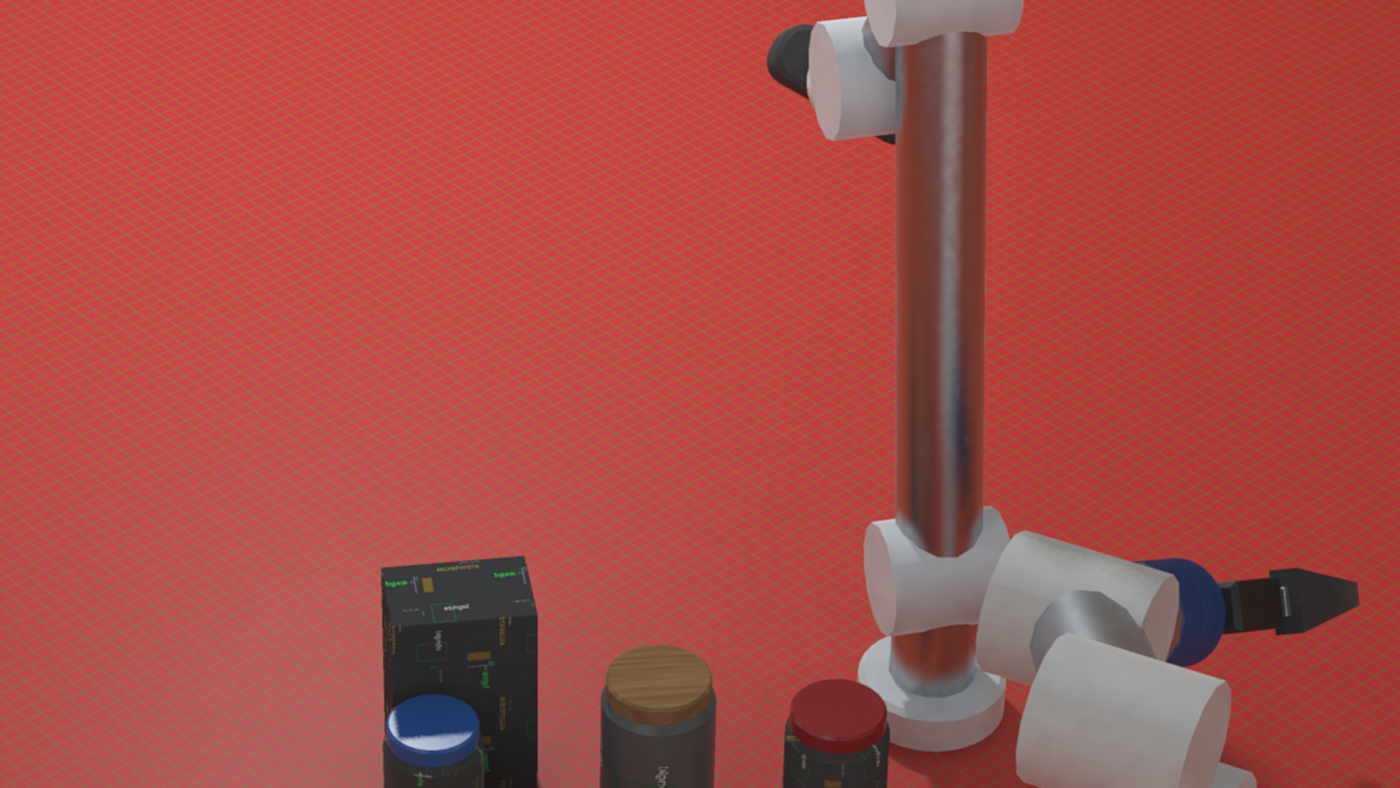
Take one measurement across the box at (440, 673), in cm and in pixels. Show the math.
Actual size ≈ 10.5 cm
Edge pixels: (383, 675), (537, 671)
Size in the image = √((537 − 383)² + (675 − 671)²) = 154 px
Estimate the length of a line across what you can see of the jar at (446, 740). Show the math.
Actual size ≈ 6.7 cm
Edge pixels: (383, 740), (482, 740)
Size in the image = 482 − 383 = 99 px
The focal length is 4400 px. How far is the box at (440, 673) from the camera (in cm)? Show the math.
Distance = focal length × actual size ÷ size in the image = 4400 × 10.5 ÷ 154 = 300.0 cm
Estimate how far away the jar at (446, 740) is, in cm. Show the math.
Distance = focal length × actual size ÷ size in the image = 4400 × 6.7 ÷ 99 = 297.8 cm
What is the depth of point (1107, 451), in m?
3.435
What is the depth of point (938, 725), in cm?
311.3
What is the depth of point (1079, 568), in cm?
283.0
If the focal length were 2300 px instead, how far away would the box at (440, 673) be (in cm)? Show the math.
Distance = focal length × actual size ÷ size in the image = 2300 × 10.5 ÷ 154 = 156.8 cm
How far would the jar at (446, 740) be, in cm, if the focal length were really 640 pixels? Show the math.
Distance = focal length × actual size ÷ size in the image = 640 × 6.7 ÷ 99 = 43.3 cm
